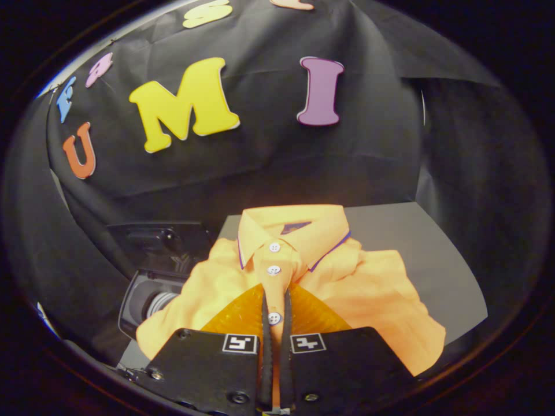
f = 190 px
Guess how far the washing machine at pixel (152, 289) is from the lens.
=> Close to 43.3 cm.
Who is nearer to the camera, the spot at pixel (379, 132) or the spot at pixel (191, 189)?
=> It's the spot at pixel (379, 132).
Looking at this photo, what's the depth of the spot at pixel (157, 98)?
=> The depth is 39.6 cm.
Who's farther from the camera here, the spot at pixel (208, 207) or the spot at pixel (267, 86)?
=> Looks like the spot at pixel (208, 207).
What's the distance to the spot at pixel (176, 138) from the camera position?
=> 49.5 cm, roughly.
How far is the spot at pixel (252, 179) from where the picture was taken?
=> Its depth is about 59.3 cm.
